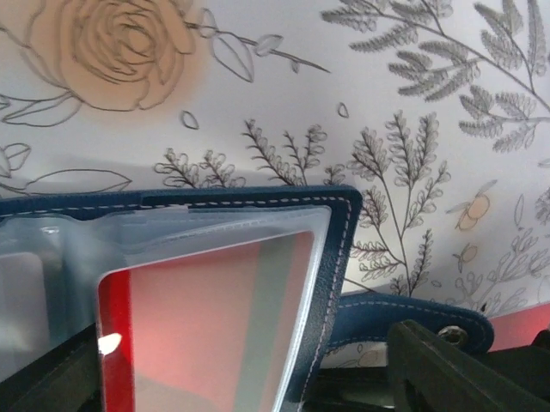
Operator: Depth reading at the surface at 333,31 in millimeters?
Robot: 82
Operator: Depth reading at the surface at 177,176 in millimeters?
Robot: 83
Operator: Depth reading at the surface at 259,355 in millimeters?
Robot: 114
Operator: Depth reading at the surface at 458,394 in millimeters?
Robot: 66
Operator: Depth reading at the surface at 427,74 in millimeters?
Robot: 96
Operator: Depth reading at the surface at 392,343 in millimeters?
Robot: 96
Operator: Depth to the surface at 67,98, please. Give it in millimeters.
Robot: 67
